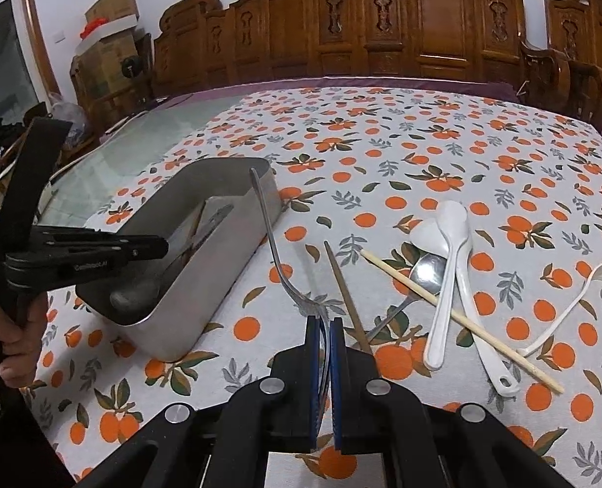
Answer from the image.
The photo places the spot at pixel x=529, y=145 at a depth of 34 cm.
The camera depth at the spot at pixel x=304, y=364 is 9 cm.
The distance between the camera and the spot at pixel x=504, y=38 comes out to 77 cm.
